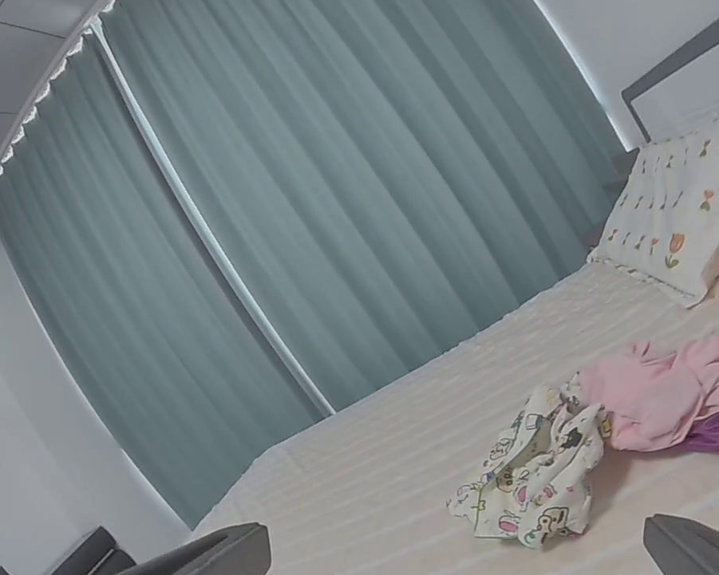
Q1. Is the spot at 149,121 or the spot at 431,479 the nearer one?
A1. spot at 431,479

Q2. Which is nearer to us in this shot, the spot at 158,125 or the spot at 381,59?
A2. spot at 381,59

Q3. Distance from the spot at 523,381 to the spot at 327,139? Use centimetres.
A3. 135

Q4. What depth would a depth sensor at the camera report for the spot at 327,139? Use centimetres.
A4. 176

Q5. I need to know which is nearer the camera, the spot at 588,217 or the spot at 523,381.
A5. spot at 523,381

